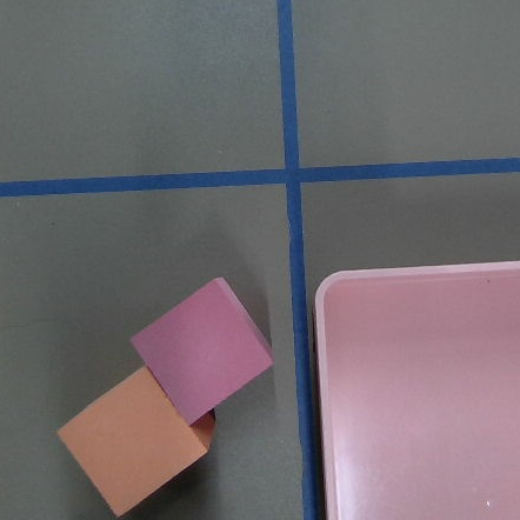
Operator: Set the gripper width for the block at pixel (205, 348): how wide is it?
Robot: roughly 2.3 in
